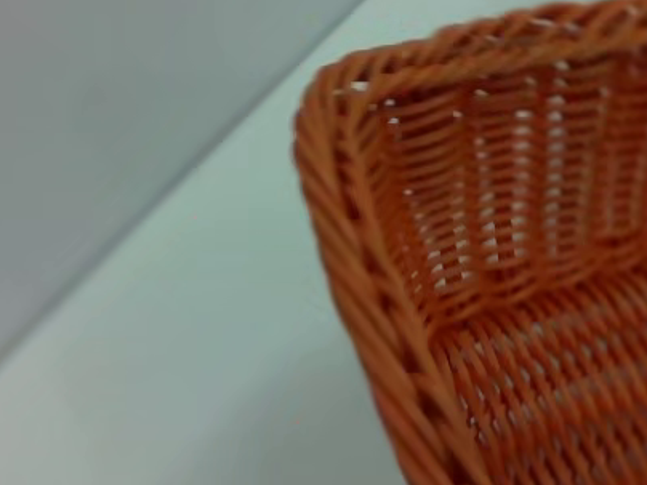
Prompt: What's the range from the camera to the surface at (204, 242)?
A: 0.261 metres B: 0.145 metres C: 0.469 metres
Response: C

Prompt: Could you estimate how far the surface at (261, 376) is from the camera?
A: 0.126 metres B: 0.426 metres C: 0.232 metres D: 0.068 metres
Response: B

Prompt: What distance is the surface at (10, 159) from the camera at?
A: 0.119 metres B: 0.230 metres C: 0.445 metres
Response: C

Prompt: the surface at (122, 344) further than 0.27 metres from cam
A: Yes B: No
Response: A

